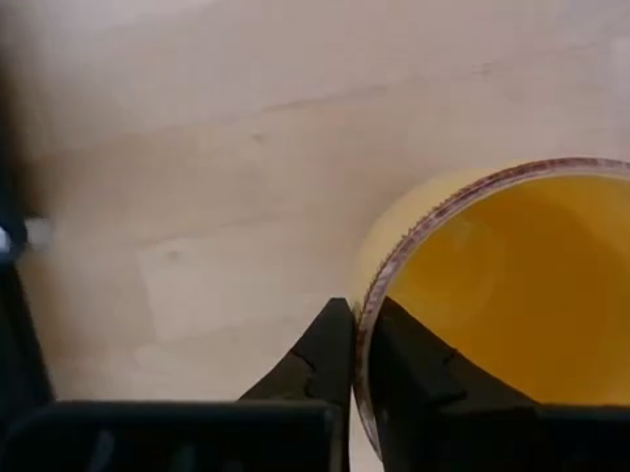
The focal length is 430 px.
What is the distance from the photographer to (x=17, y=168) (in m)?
0.193

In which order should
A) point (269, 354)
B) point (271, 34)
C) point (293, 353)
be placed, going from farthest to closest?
point (269, 354) > point (271, 34) > point (293, 353)

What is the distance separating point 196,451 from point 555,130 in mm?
199

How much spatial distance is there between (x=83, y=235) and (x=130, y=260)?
25 millimetres

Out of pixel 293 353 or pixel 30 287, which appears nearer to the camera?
pixel 293 353

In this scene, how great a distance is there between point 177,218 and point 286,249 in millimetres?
52

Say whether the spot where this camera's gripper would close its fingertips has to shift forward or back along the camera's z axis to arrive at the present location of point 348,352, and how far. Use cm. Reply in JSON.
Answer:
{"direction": "back", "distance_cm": 3.6}

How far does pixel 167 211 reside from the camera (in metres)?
0.194

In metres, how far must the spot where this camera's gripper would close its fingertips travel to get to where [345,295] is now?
0.090

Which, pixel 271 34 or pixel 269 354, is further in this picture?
pixel 269 354

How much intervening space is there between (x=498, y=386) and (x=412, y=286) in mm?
113

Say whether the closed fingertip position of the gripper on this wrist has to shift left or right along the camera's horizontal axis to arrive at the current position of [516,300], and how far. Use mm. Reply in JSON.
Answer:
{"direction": "right", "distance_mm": 64}

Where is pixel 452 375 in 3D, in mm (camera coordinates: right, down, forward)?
(20, 21, 63)

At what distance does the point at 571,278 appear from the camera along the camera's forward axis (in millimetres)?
133

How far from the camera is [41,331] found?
0.204 m

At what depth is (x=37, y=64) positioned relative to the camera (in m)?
0.186

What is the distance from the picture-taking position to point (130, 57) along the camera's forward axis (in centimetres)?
18.5

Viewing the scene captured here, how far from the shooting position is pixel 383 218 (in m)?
0.191

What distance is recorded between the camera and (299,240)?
0.640 ft

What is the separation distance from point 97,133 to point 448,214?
0.170 metres

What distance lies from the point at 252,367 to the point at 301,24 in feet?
0.518

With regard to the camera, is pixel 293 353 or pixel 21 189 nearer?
pixel 293 353

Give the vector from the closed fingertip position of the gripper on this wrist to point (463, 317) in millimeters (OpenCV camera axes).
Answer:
(49, 11, 53)

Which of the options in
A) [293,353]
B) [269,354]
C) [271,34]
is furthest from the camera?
[269,354]

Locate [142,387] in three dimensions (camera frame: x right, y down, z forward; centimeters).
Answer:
(-8.6, 7.5, 20.8)

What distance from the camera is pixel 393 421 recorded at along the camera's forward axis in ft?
0.232

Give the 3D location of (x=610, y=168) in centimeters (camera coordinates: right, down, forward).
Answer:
(5.7, -1.3, 8.2)
